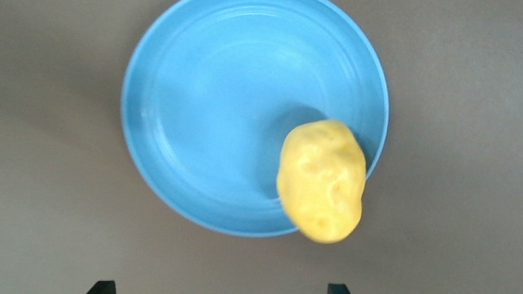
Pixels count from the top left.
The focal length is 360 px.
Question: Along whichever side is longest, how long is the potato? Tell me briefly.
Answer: At its longest, the potato measures roughly 9.2 cm.

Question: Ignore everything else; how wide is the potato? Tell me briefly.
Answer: From the image, the width of the potato is estimated at 6.3 cm.

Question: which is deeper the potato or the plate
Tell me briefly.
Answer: Of the potato and the plate, the one sitting further away is the plate.

